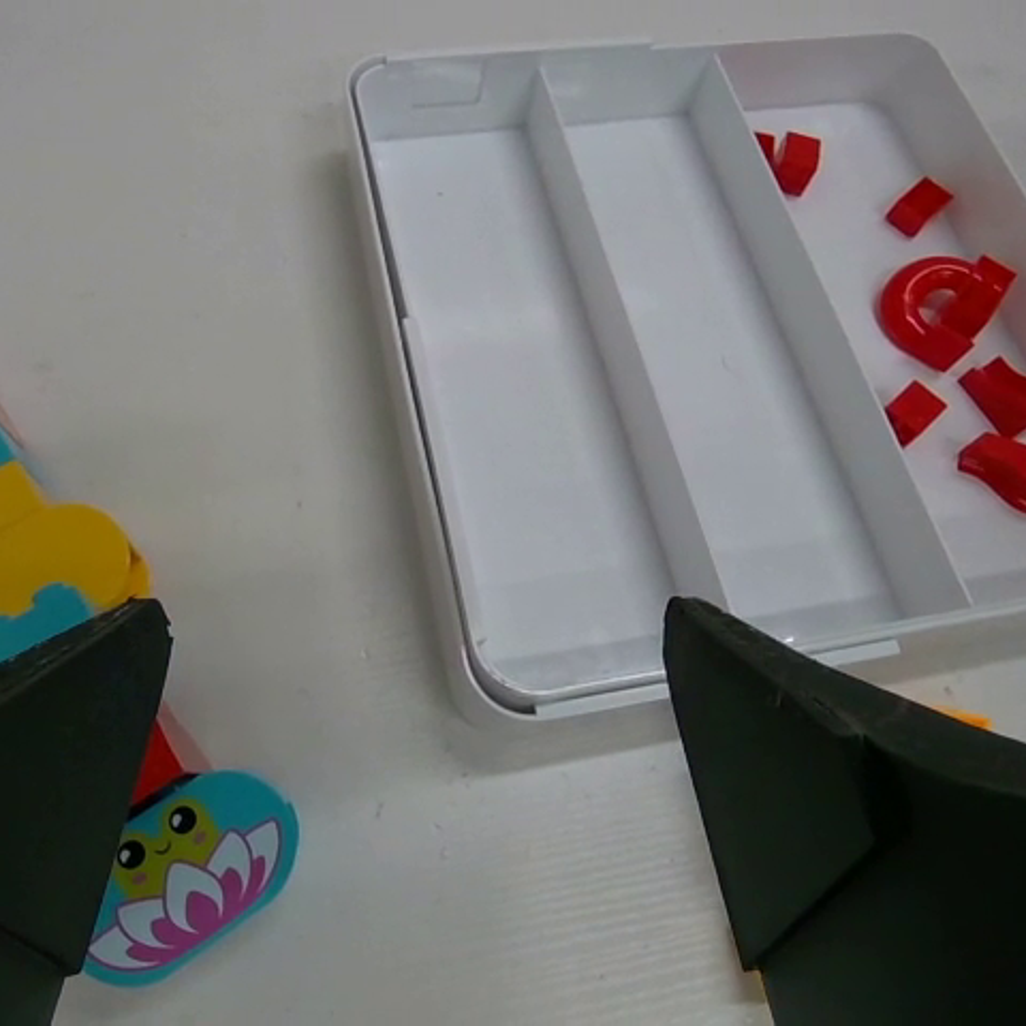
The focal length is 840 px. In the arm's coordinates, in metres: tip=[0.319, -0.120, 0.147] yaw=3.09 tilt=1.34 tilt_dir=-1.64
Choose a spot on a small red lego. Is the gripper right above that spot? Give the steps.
Small red lego: pixel (928, 197)
Spot straight below the gripper: (399, 756)
Error right in the picture: about 0.228 m
Error up in the picture: about 0.236 m
Picture right, in the arm's axes = (cos(yaw), sin(yaw)) = (cos(3.09), sin(3.09)) = (-0.999, 0.052)
Picture up, in the arm's axes = (-sin(yaw), cos(yaw)) = (-0.052, -0.999)
Move = error right * picture right + error up * picture up = 0.228 * (-0.999, 0.052) + 0.236 * (-0.052, -0.999) = (-0.240, -0.224) m
New position = tip + move = (0.319, -0.120) + (-0.240, -0.224) = (0.079, -0.344) m
Distance to move = sqrt((-0.240)^2 + (-0.224)^2) = 0.328 m
Lined up (within 0.02 m)? 0.328 >= 0.02, so no
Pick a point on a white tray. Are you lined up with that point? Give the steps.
White tray: pixel (646, 368)
Spot straight below the gripper: (399, 756)
Error right in the picture: about 0.085 m
Error up in the picture: about 0.129 m
Picture right, in the arm's axes = (cos(yaw), sin(yaw)) = (cos(3.09), sin(3.09)) = (-0.999, 0.052)
Picture up, in the arm's axes = (-sin(yaw), cos(yaw)) = (-0.052, -0.999)
Move = error right * picture right + error up * picture up = 0.085 * (-0.999, 0.052) + 0.129 * (-0.052, -0.999) = (-0.092, -0.124) m
New position = tip + move = (0.319, -0.120) + (-0.092, -0.124) = (0.227, -0.244) m
Distance to move = sqrt((-0.092)^2 + (-0.124)^2) = 0.154 m
Lined up (within 0.02 m)? 0.154 >= 0.02, so no
